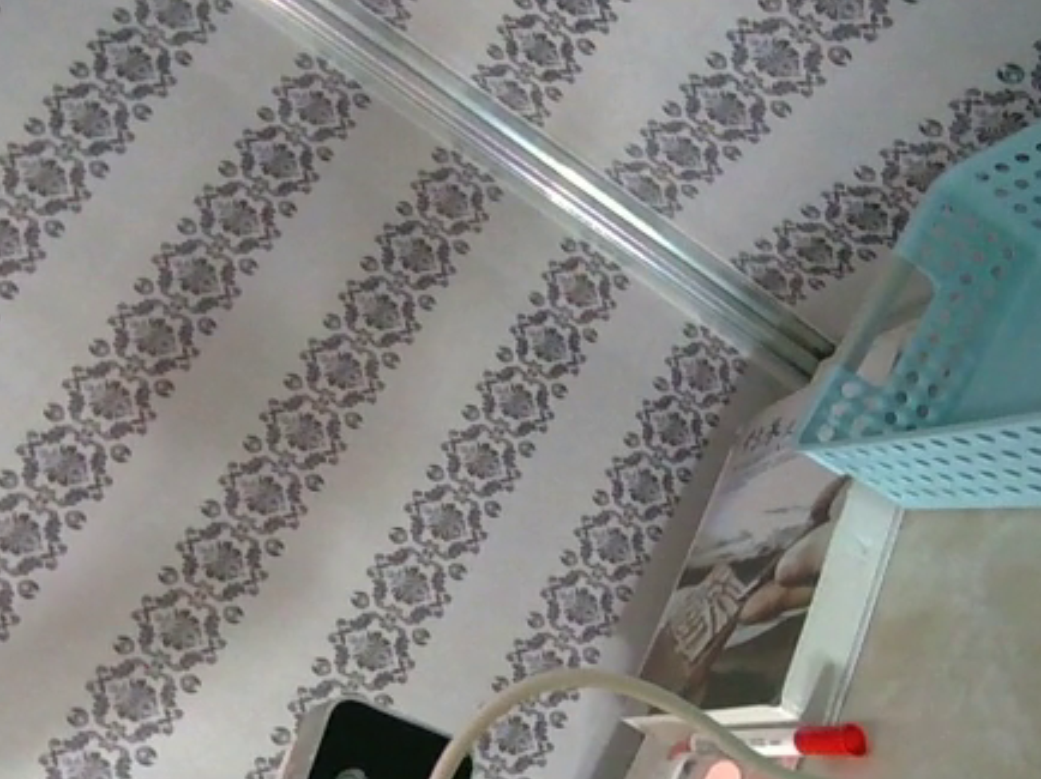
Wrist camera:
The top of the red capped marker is 1.8 cm above the work surface.
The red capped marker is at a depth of 49.0 cm.
